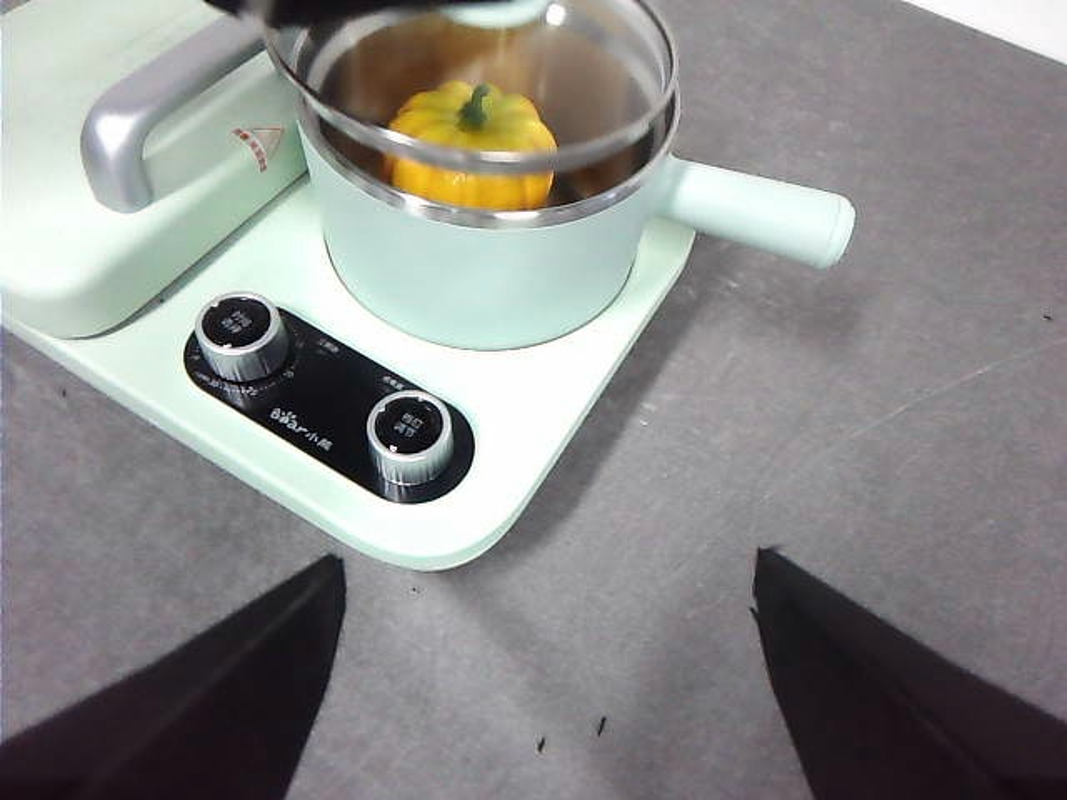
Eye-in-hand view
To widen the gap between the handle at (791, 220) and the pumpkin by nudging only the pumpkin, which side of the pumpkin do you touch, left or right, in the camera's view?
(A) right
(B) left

(A)

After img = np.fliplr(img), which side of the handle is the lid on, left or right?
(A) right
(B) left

(A)

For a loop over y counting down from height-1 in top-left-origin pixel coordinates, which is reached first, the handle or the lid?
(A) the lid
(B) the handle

(B)

